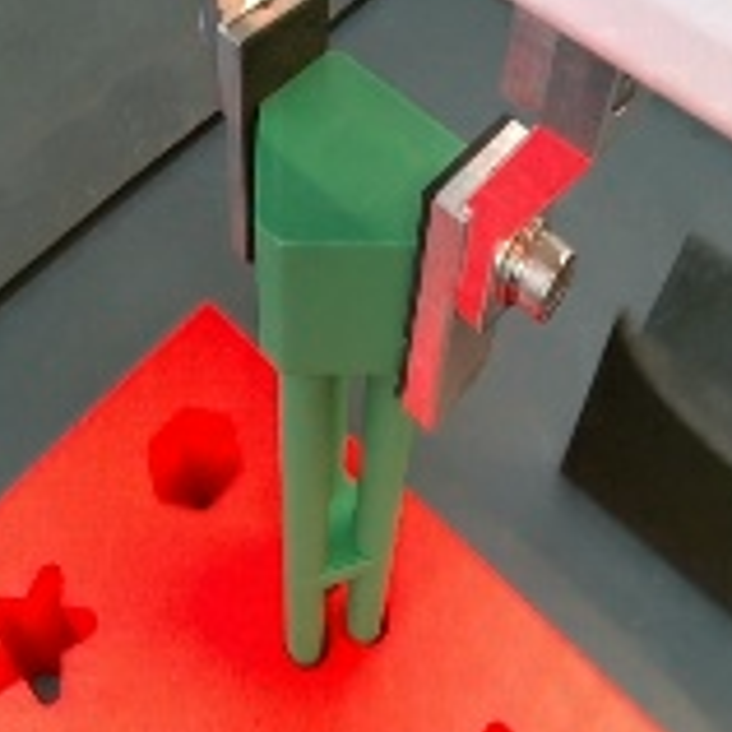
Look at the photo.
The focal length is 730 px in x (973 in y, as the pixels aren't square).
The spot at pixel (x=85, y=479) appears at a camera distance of 24.7 centimetres.
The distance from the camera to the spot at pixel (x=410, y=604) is 23.2 centimetres.
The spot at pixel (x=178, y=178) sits 41.1 centimetres from the camera.
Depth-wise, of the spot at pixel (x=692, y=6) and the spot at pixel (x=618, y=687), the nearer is the spot at pixel (x=692, y=6).
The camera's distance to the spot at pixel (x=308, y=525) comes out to 18.4 centimetres.
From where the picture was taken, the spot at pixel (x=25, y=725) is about 20.3 centimetres away.
